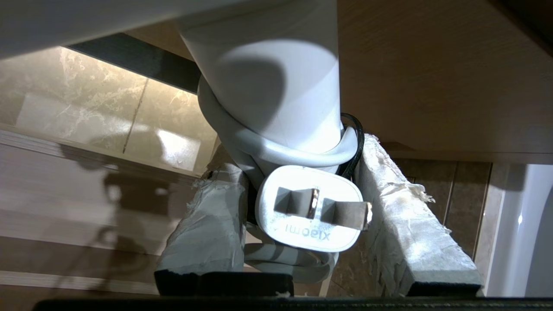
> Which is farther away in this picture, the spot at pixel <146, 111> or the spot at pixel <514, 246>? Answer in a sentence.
Of the spot at pixel <146, 111> and the spot at pixel <514, 246>, the one sitting further away is the spot at pixel <146, 111>.
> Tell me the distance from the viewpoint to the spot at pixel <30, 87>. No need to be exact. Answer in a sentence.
The distance from the camera to the spot at pixel <30, 87> is 638 millimeters.
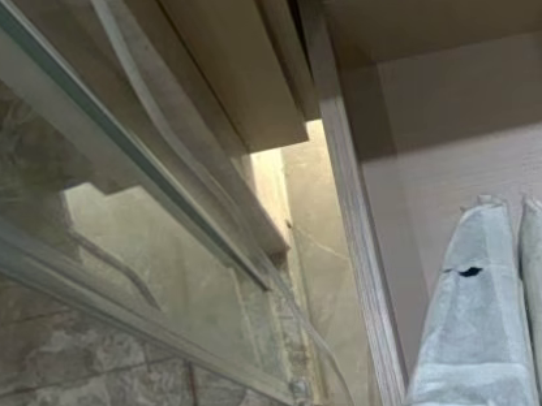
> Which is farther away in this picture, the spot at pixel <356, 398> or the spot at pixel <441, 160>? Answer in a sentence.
Of the spot at pixel <356, 398> and the spot at pixel <441, 160>, the one sitting further away is the spot at pixel <356, 398>.
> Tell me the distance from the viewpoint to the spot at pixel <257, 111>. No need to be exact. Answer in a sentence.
The distance from the camera to the spot at pixel <257, 111> is 666 millimeters.
